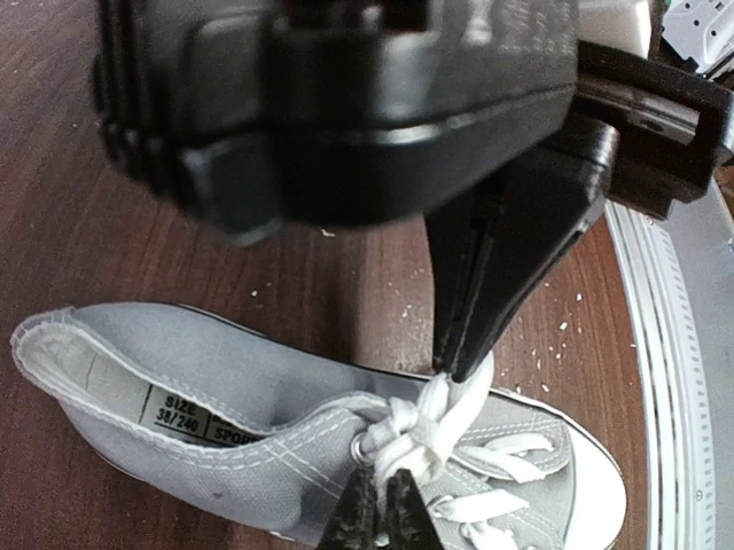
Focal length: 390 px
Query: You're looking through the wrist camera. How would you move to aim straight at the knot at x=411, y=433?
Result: right: 0.8 centimeters, up: 1.0 centimeters
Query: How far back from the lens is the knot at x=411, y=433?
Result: 9.9 centimeters
